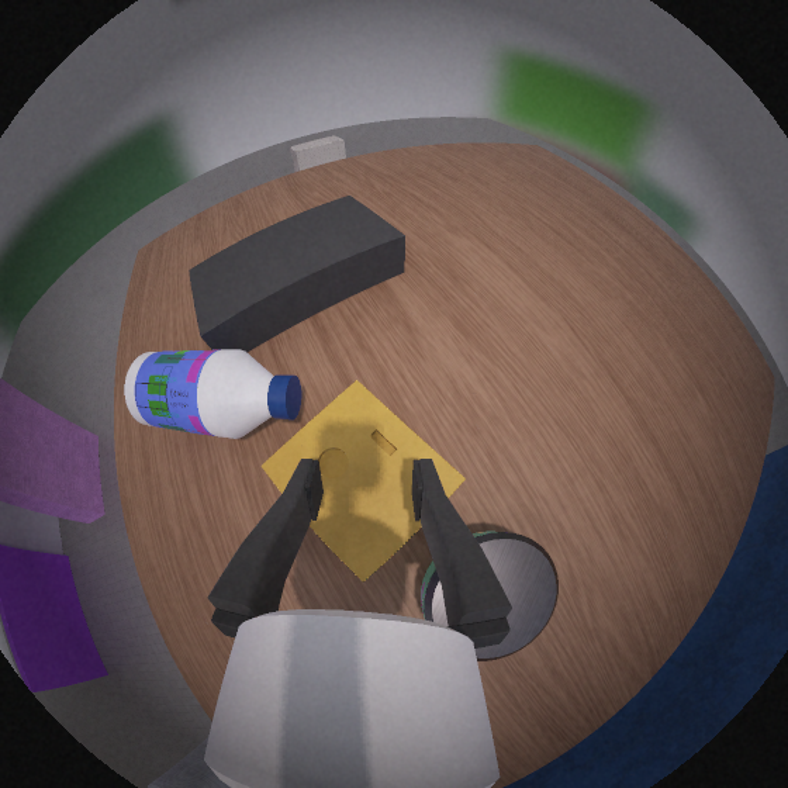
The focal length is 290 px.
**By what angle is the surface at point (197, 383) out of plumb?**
76 deg

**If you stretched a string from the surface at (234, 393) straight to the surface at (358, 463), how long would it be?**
9 centimetres

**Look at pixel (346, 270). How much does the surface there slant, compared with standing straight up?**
0 deg

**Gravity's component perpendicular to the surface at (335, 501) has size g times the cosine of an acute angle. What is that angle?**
0 deg

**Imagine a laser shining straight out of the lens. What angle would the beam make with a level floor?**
65 deg

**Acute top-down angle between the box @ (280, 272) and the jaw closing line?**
32 deg

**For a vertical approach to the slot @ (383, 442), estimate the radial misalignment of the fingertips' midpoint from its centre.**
3 centimetres

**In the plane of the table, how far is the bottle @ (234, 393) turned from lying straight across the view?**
3 deg

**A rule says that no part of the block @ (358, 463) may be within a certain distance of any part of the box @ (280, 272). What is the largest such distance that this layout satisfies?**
9 centimetres

